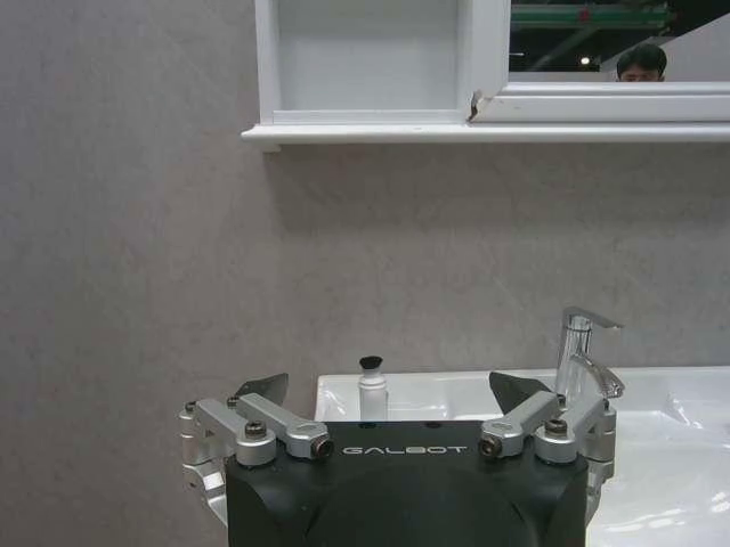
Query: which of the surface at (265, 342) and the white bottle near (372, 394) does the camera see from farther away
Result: The surface at (265, 342) sits farther back.
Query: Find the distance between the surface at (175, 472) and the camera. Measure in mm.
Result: The depth is 780 mm.
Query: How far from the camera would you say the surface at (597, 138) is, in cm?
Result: That's 59.5 cm.
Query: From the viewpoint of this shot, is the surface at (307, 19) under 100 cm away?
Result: yes
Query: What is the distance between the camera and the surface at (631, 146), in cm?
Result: Estimated at 71.1 cm.
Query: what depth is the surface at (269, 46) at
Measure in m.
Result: Estimated at 0.575 m.
